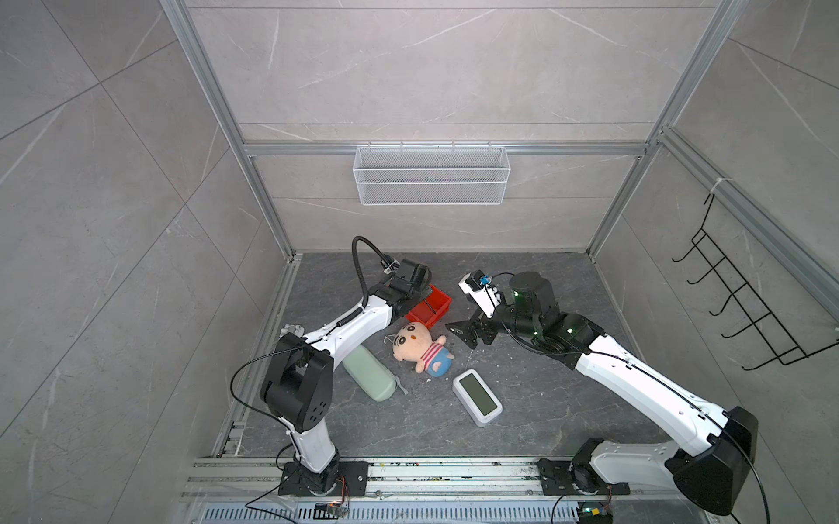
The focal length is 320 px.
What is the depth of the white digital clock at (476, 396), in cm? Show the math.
True size ≈ 15.2 cm
Edge pixels: (458, 371), (493, 421)
Apparent size = √((493 - 458)² + (421 - 371)²) = 61 px
Distance from the camera = focal length × true size / apparent size = 320 × 15.2 / 61 = 79.7 cm
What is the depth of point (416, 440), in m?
0.810
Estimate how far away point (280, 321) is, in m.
1.044
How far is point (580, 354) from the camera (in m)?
0.497
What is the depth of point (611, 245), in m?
1.209
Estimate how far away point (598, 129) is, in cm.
92.0
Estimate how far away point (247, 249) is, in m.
1.002
